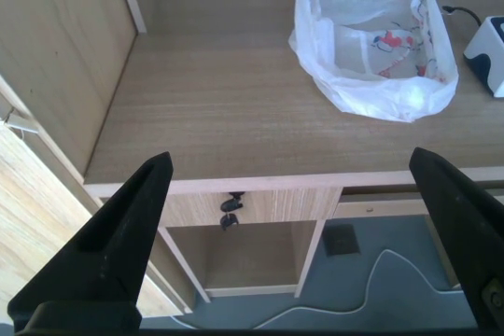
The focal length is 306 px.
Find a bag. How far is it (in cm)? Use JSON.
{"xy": [379, 56], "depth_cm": 49.0}
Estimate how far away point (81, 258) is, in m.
0.074
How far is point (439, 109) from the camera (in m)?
0.382
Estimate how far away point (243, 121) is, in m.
0.414
